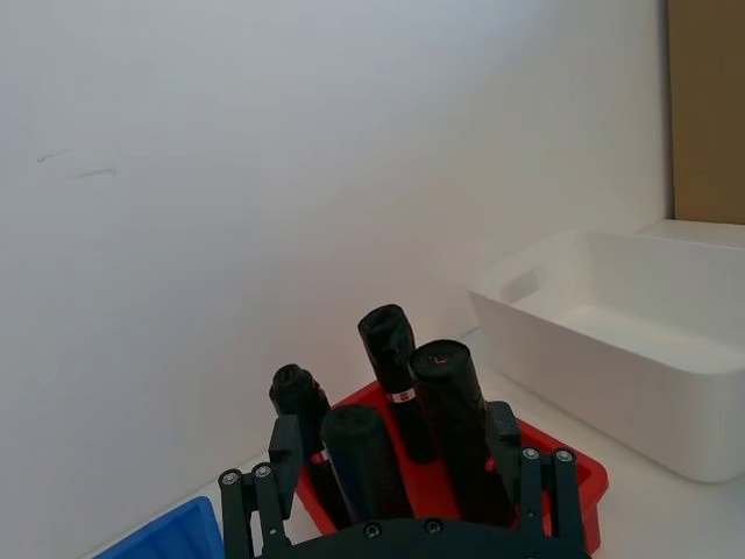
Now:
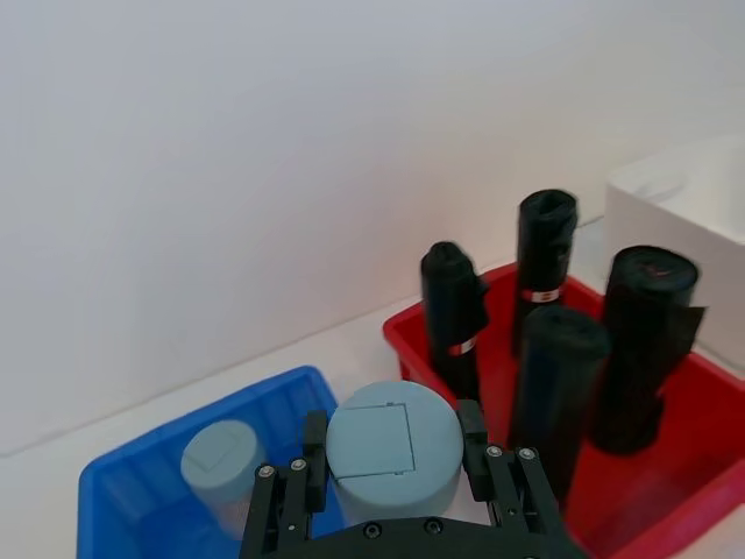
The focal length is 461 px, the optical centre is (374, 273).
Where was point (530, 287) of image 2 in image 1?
[387, 390]
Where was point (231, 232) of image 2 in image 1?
[138, 387]
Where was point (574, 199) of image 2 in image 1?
[402, 310]
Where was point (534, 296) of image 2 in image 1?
[394, 398]
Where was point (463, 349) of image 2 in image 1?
[324, 457]
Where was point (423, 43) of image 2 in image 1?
[280, 209]
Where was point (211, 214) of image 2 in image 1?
[117, 375]
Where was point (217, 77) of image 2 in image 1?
[108, 266]
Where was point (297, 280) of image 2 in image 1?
[209, 420]
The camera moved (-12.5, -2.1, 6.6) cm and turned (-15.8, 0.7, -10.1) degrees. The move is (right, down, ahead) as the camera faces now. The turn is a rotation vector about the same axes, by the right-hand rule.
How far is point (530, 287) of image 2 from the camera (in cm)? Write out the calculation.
In image 1: (387, 390)
Lens distortion: small
Without the rotation = (387, 390) rotated by (15.8, -0.7, 10.1) degrees = (372, 261)
Shift in x = 372 − 530 = -158 px
Pixels from centre = 372 − 374 = -2 px
Depth = (focal length × move right − pixels from centre × move ahead) ÷ shift = (461 × (-12.5) − (-2) × 6.6) ÷ (-158) = (-5762.5 − (-13.2)) ÷ (-158) = -5749.3 ÷ (-158) = 36.4 cm
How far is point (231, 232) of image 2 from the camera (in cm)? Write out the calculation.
In image 1: (138, 387)
Lens distortion: small
Without the rotation = (138, 387) rotated by (15.8, -0.7, 10.1) degrees = (130, 216)
Shift in x = 130 − 231 = -101 px
Pixels from centre = 130 − 374 = -244 px
Depth = (focal length × move right − pixels from centre × move ahead) ÷ shift = (461 × (-12.5) − (-244) × 6.6) ÷ (-101) = (-5762.5 − (-1610.4)) ÷ (-101) = -4152.1 ÷ (-101) = 41.1 cm
